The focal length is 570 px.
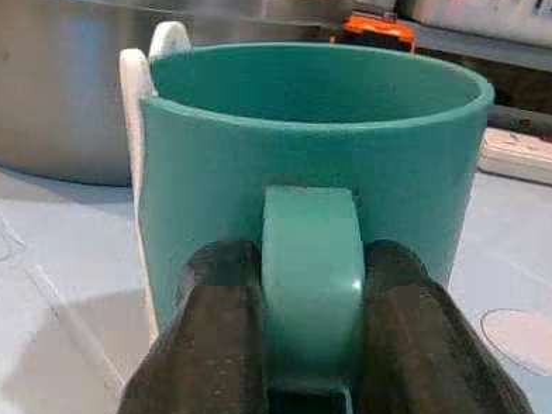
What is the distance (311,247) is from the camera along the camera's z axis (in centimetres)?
8.3

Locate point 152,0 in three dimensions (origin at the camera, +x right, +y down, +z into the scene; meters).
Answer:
(-0.049, -0.082, 0.230)

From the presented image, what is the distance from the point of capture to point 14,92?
25.4cm

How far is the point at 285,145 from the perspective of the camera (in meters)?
0.095

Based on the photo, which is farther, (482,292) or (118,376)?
(482,292)

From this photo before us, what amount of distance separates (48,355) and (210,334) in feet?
0.403

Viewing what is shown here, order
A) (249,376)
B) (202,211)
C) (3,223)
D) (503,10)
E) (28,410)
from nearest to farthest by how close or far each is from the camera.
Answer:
(249,376)
(202,211)
(28,410)
(3,223)
(503,10)

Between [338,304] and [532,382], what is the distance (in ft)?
0.531

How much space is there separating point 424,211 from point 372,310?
0.043m

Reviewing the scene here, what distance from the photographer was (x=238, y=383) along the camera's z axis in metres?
0.060

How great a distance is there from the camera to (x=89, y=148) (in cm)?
27.2

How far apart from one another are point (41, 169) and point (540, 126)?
0.393m

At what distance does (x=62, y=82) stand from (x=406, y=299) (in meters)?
0.218

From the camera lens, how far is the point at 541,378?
21.0cm

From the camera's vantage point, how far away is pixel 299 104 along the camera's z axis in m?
0.185

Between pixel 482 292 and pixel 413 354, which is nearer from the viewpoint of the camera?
pixel 413 354

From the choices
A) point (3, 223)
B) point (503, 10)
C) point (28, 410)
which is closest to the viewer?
point (28, 410)

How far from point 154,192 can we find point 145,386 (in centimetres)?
6.2

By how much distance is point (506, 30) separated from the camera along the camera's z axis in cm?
55.0

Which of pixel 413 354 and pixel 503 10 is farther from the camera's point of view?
pixel 503 10

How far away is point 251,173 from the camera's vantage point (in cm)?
9.9

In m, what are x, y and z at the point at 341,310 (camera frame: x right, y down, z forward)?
(0.009, 0.014, 0.076)

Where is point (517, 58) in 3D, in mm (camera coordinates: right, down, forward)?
(223, -137, 554)
